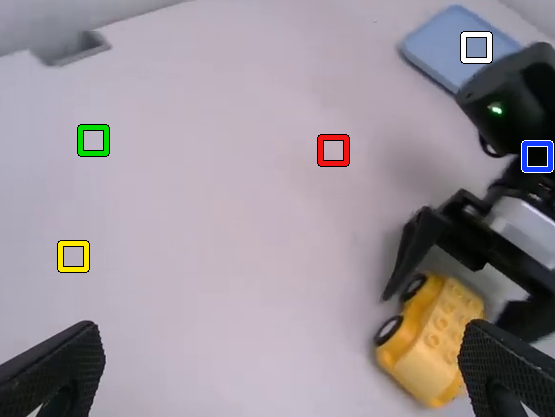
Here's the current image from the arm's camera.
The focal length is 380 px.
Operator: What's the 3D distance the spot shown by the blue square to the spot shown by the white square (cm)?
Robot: ~42.8 cm
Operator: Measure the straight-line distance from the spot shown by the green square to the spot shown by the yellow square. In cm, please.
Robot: Roughly 10.3 cm.
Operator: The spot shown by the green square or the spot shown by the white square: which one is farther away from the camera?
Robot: That's the spot shown by the white square.
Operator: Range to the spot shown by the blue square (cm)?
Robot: Roughly 27.0 cm.
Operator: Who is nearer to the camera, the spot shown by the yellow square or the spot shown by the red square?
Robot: It looks like the spot shown by the yellow square is nearer.
